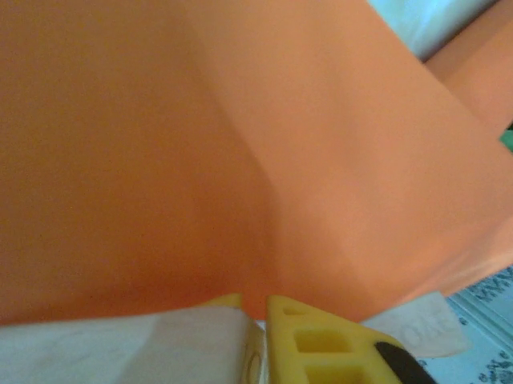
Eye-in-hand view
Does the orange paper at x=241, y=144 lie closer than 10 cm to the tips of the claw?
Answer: yes
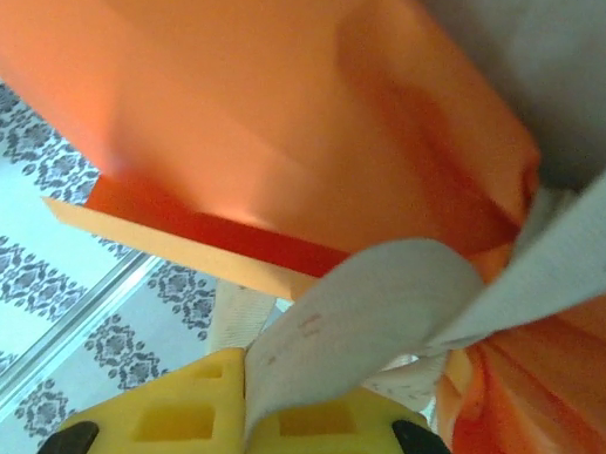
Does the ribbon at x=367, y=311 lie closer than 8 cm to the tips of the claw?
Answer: yes
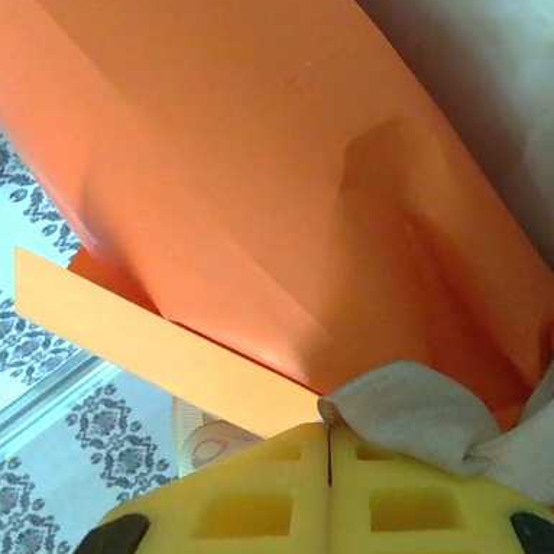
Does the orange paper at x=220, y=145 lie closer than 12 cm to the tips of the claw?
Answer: yes
